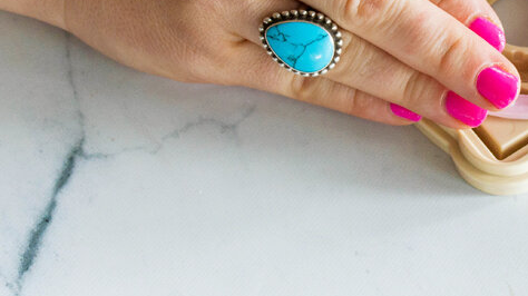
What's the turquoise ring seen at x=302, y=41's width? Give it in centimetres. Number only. 2.6
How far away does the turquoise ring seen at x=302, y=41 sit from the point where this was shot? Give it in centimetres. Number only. 39.5
